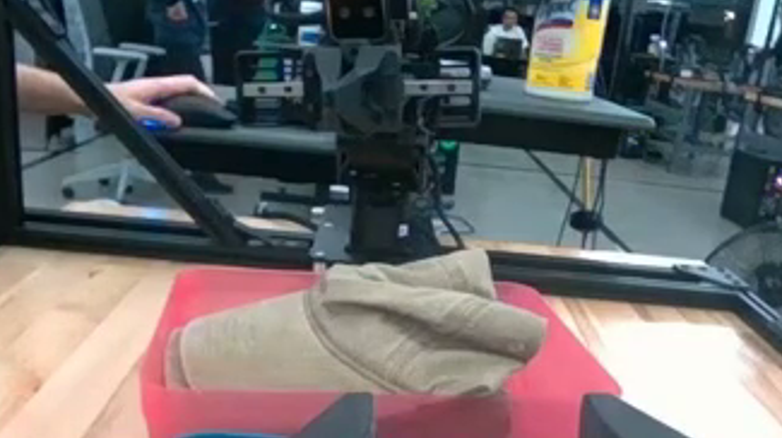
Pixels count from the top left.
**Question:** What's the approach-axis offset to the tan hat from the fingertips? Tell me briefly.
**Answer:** 12.1 inches or so.

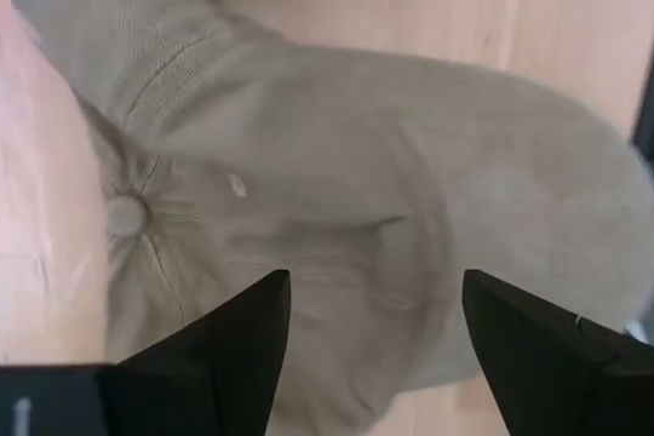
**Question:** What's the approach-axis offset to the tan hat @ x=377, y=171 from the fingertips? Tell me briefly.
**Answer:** 2.5 inches or so.

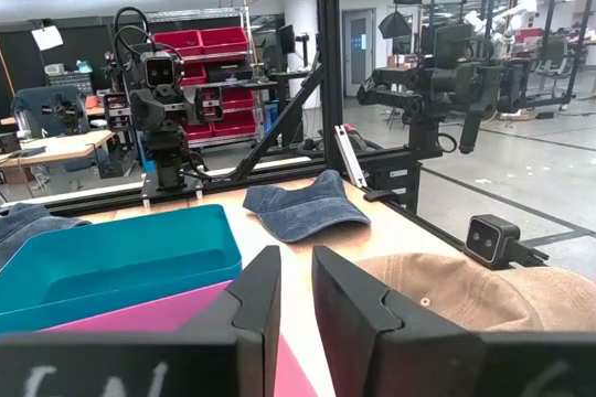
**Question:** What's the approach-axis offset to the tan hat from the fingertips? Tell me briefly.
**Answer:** 5.8 inches or so.

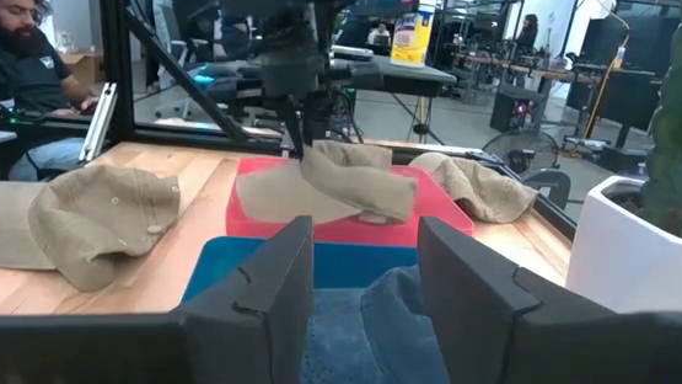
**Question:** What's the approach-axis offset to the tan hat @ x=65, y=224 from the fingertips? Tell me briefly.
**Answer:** 9.1 inches or so.

